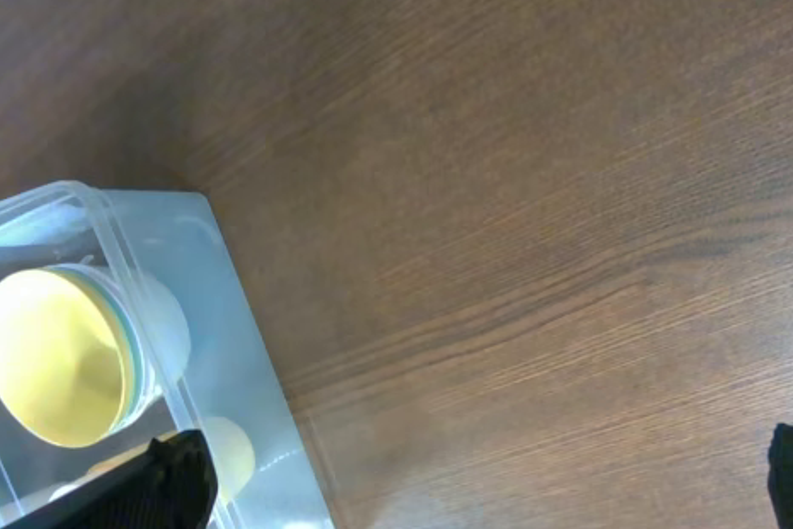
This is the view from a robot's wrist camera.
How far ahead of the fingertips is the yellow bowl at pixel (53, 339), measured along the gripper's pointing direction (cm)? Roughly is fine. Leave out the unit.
23

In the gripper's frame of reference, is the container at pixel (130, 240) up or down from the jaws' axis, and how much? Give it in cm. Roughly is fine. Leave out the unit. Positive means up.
-5

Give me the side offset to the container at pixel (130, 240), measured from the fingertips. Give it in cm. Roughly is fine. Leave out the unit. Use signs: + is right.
-19

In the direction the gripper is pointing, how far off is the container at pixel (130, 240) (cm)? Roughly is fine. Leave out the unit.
21

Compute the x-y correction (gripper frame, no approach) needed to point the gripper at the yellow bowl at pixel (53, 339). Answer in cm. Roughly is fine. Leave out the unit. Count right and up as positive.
[-28, -12]

